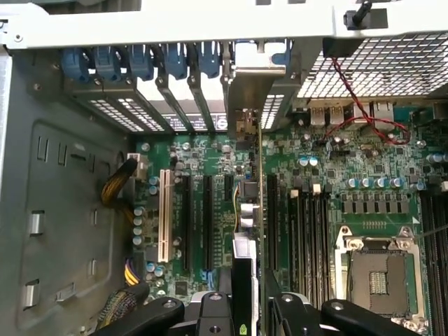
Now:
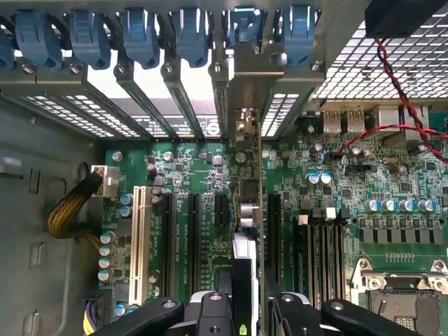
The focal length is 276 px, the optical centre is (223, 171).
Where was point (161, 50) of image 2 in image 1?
[188, 67]
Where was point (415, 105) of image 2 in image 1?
[382, 101]
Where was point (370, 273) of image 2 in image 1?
[350, 237]
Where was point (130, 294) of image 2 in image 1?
[159, 254]
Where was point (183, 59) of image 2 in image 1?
[202, 73]
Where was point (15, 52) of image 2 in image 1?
[89, 70]
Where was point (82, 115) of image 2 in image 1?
[125, 113]
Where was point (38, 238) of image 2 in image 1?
[94, 205]
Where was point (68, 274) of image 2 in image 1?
[112, 237]
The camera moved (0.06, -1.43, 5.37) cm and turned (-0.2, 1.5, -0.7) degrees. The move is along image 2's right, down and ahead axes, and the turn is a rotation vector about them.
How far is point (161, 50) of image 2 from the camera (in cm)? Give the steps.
Match in image 1: (188, 67)
Lens distortion: small
Corrected for the turn = (188, 67) rotated by (0.2, -1.5, 0.7) degrees = (182, 65)
Shift in x = 182 - 161 = 21 px
Pixels from centre = 182 - 223 = -41 px
Depth = (focal length · move right - pixels from centre · move ahead) / shift = (276 · 0.06 - (-41) · 5.37) / 21 = (16.56 - (-220.17)) / 21 = 236.73 / 21 = 11.3 cm
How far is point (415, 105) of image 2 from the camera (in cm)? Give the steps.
Match in image 1: (382, 101)
Lens distortion: small
Corrected for the turn = (382, 101) rotated by (0.2, -1.5, 0.7) degrees = (373, 103)
Shift in x = 373 - 415 = -42 px
Pixels from centre = 373 - 223 = 150 px
Depth = (focal length · move right - pixels from centre · move ahead) / shift = (276 · 0.06 - 150 · 5.37) / (-42) = (16.56 - 805.5) / (-42) = -788.94 / (-42) = 18.8 cm
